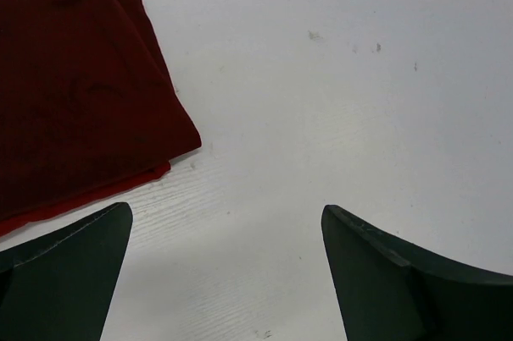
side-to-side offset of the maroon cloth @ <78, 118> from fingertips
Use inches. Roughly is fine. Left: 5 inches
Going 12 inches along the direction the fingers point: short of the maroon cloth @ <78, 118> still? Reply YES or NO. NO
